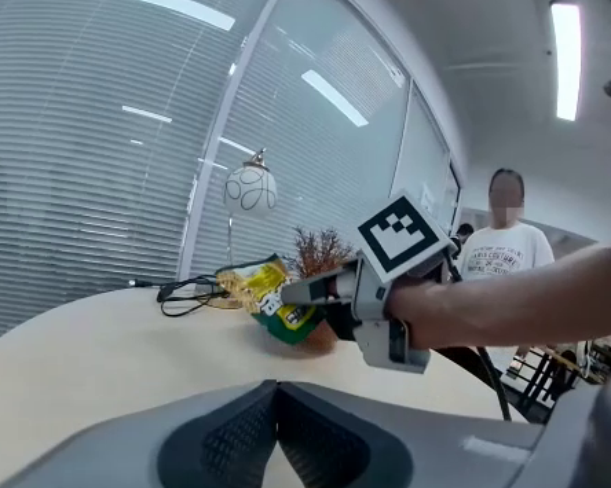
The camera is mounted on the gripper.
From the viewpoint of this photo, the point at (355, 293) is 182 mm away.
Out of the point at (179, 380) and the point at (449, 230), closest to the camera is the point at (179, 380).
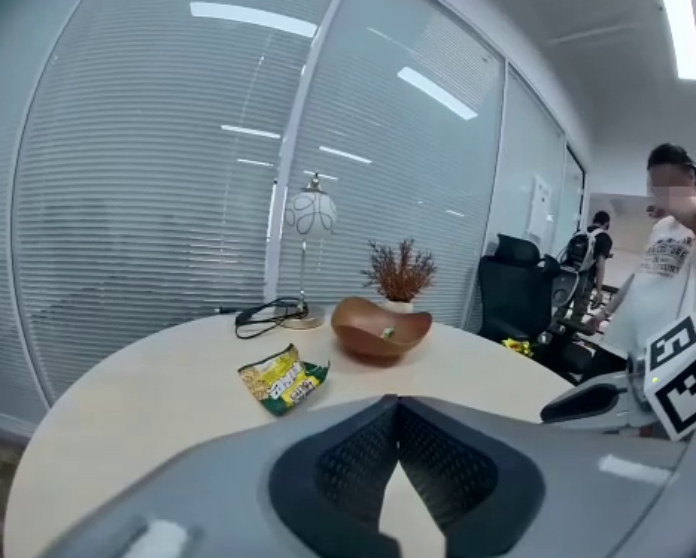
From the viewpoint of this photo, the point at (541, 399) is 308 mm away.
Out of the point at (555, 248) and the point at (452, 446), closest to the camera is the point at (452, 446).
